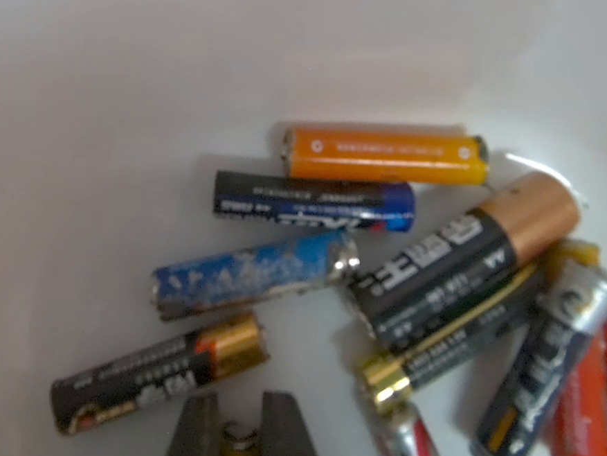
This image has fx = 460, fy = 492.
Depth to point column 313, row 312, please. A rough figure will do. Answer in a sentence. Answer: In this image, the depth of point column 313, row 312 is roughly 110 millimeters.
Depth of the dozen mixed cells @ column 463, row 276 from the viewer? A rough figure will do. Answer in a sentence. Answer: Along the camera's viewing axis, the dozen mixed cells @ column 463, row 276 are 102 millimeters out.
